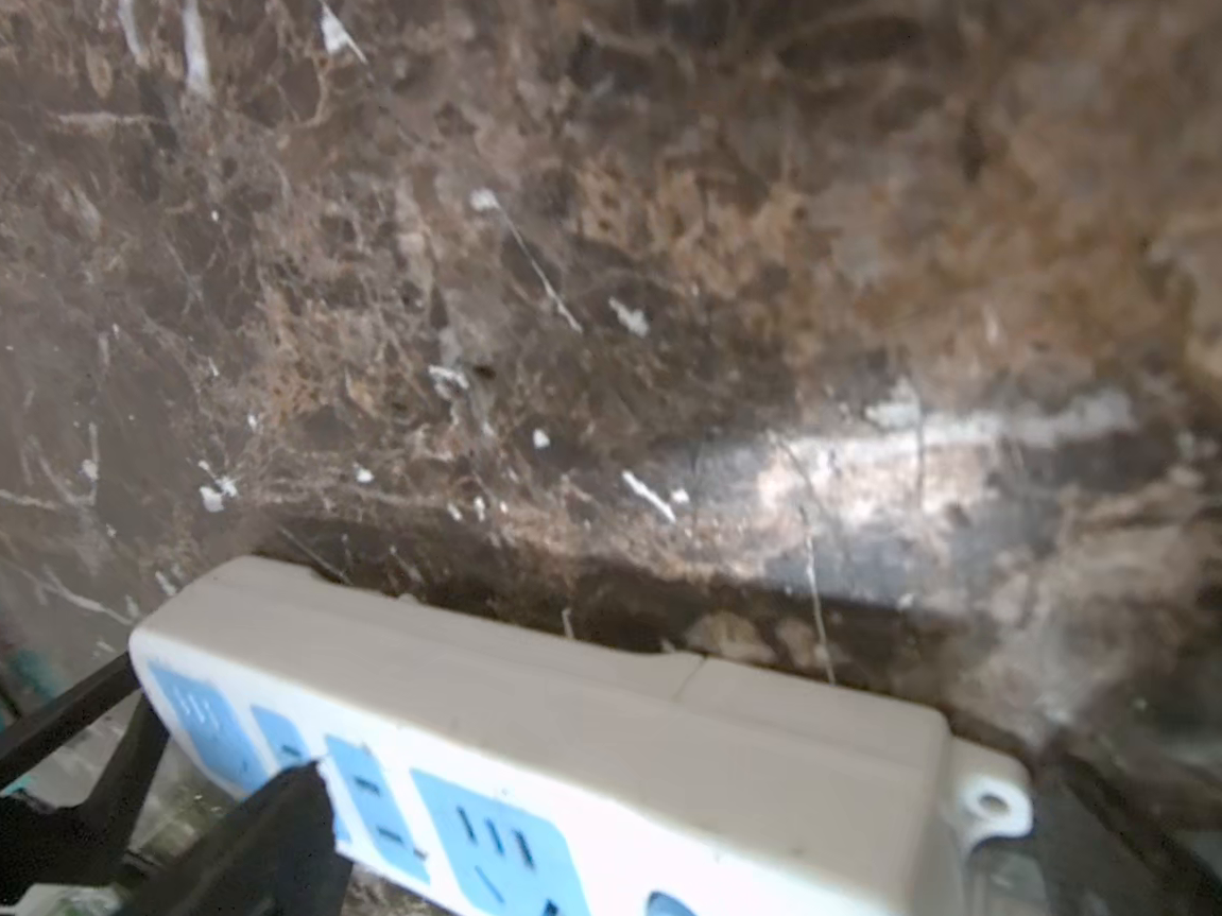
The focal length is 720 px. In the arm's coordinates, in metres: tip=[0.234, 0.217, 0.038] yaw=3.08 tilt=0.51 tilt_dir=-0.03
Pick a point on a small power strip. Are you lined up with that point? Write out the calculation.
Small power strip: pixel (709, 829)
Going straight down, the gripper lands at: (688, 777)
Error right in the picture ≈ 0.006 m
Error up in the picture ≈ -0.001 m
Picture right, in the arm's axes = (cos(yaw), sin(yaw)) = (cos(3.08), sin(3.08)) = (-0.998, 0.062)
Picture up, in the arm's axes = (-sin(yaw), cos(yaw)) = (-0.062, -0.998)
Move = error right × picture right + error up × picture up = 0.006 × (-0.998, 0.062) + (-0.001) × (-0.062, -0.998) = (-0.006, 0.001) m
Target = tip + move = (0.234, 0.217) + (-0.006, 0.001) = (0.228, 0.218) m
Distance to move = √((-0.006)² + 0.001²) = 0.006 m
Lined up (within 0.02 m)? 0.006 < 0.02, so yes
